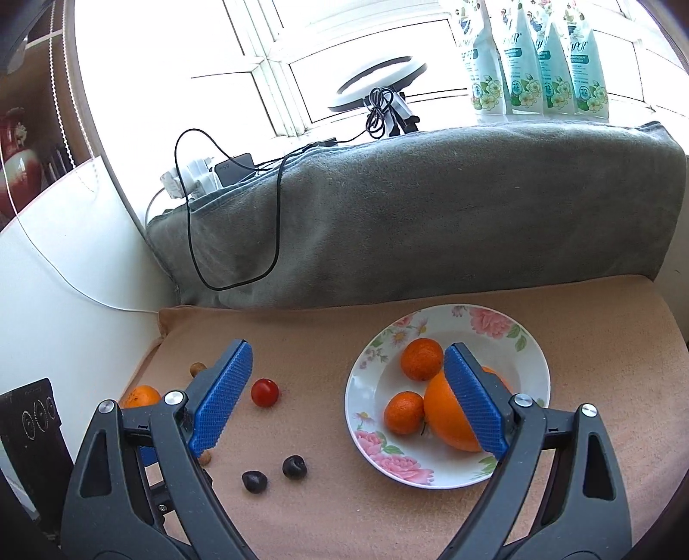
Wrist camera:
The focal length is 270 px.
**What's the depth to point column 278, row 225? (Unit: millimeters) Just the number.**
270

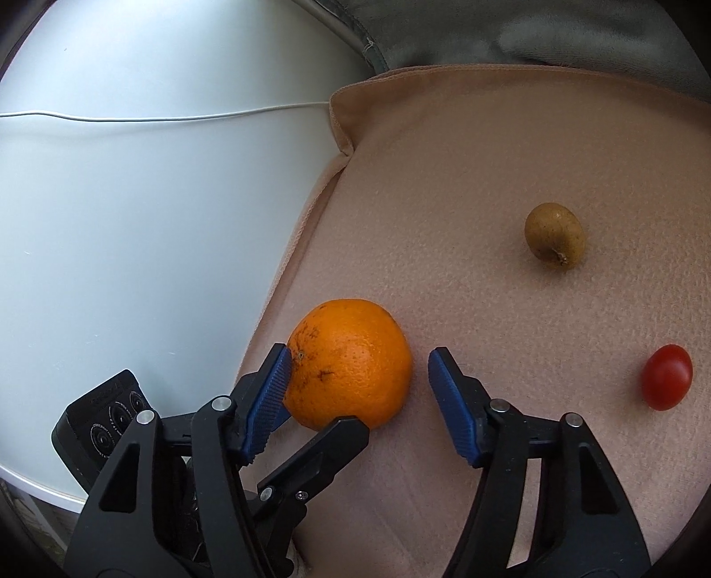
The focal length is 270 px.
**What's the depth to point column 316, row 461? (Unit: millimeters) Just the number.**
88

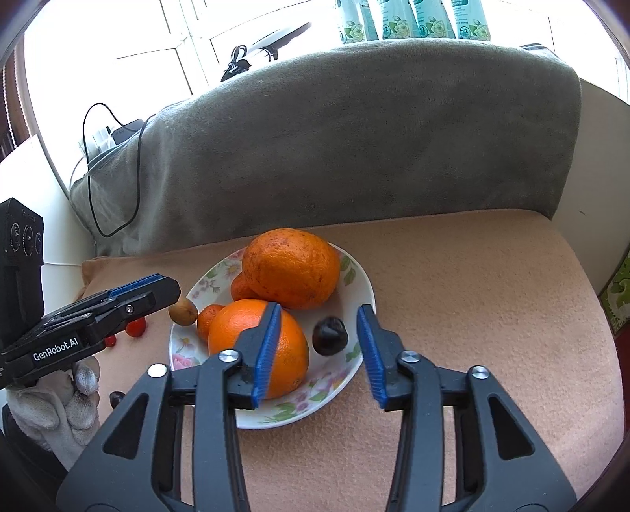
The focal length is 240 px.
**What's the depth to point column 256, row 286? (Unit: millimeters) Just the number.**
158

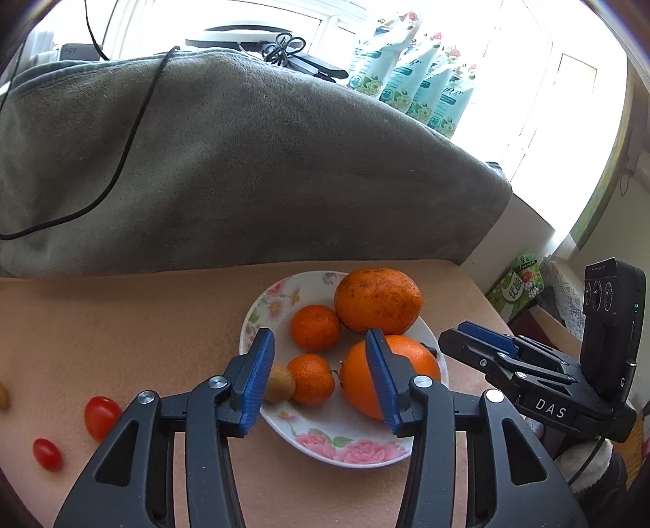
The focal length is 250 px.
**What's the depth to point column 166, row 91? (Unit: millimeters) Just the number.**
106

